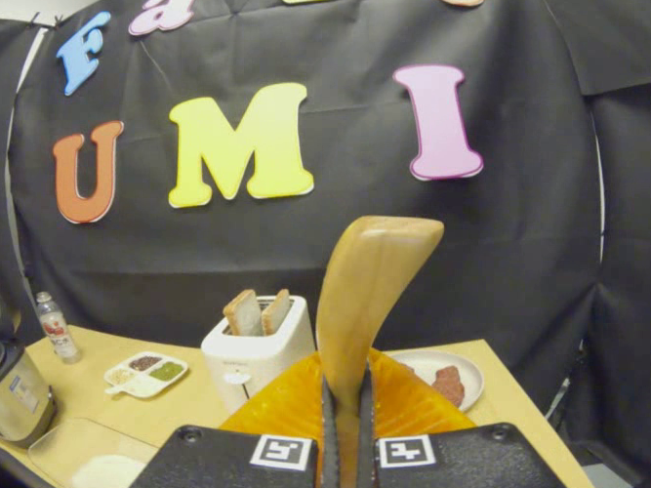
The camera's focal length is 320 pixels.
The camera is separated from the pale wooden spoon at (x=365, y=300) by 96 mm.
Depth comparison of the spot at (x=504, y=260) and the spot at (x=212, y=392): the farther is the spot at (x=504, y=260).
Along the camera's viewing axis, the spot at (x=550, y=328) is 667 mm out.
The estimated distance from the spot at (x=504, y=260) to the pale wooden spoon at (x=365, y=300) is 685 mm.
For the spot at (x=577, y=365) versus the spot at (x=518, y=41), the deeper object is the spot at (x=577, y=365).
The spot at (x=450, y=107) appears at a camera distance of 601 mm.
